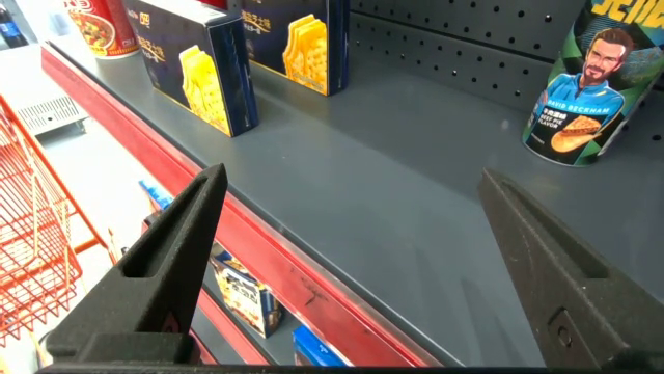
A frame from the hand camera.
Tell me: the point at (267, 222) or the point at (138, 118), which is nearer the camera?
The point at (267, 222).
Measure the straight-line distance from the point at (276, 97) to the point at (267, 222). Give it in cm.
~19.1 centimetres.
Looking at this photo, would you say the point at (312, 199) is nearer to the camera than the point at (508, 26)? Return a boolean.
True
